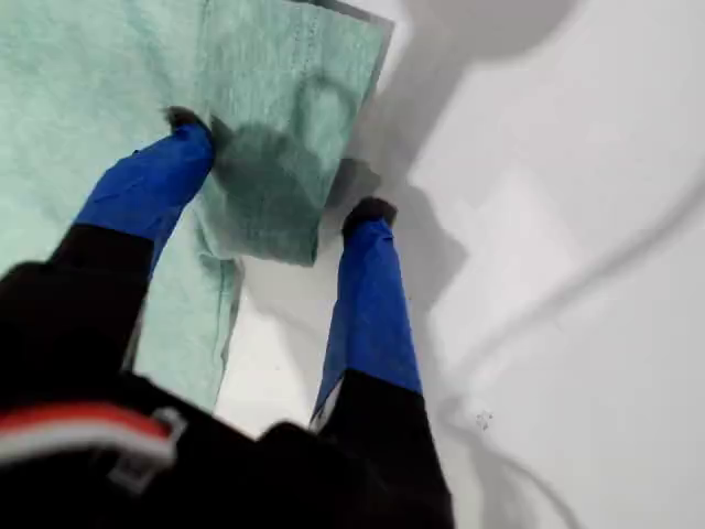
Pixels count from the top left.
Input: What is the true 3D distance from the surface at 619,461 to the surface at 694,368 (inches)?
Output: About 1.7 in
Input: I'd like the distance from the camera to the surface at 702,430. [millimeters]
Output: About 182 mm
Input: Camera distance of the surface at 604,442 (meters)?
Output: About 0.197 m
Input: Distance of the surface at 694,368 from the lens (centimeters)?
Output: About 17.8 cm
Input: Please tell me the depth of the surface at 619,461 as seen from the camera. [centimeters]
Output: About 19.6 cm
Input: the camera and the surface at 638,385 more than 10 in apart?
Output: No
